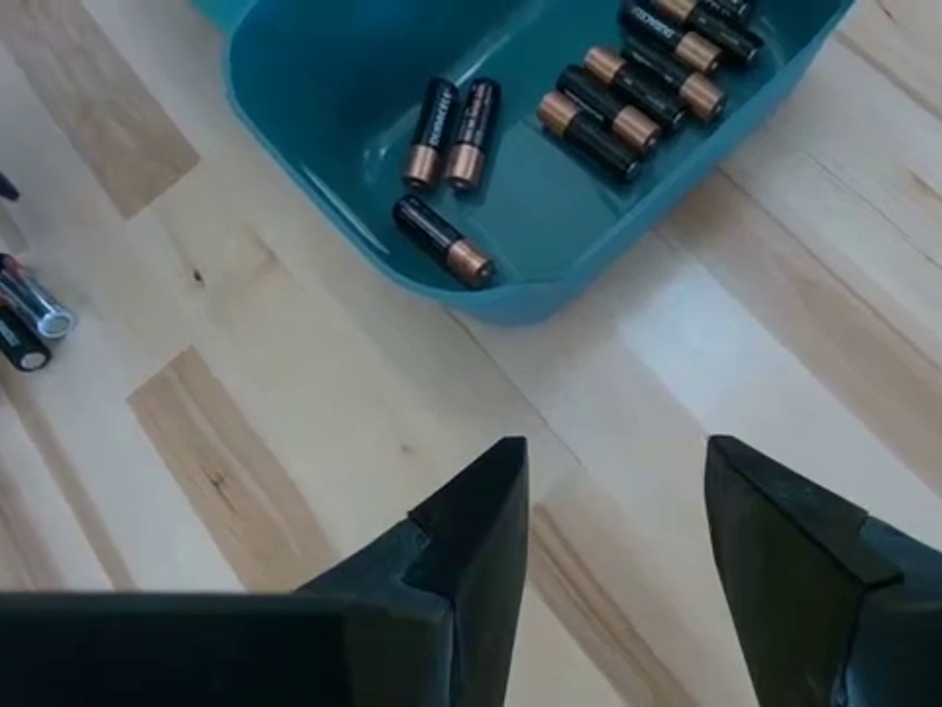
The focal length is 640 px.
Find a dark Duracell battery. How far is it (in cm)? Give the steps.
Location: (418, 222)
Opposite edges: (399, 203), (488, 281)
Span in pixels = √((488 − 399)² + (281 − 203)²) = 118 px
Actual span ≈ 5.0 cm
Depth = focal length × actual span / span in pixels = 640 × 5.0 / 118 = 27.1 cm
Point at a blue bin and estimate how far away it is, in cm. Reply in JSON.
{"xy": [332, 59], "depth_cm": 24.2}
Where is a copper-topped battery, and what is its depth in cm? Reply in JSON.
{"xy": [689, 55], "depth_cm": 25.8}
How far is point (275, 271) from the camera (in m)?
0.281
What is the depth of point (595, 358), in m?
0.252
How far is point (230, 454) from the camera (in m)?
0.264
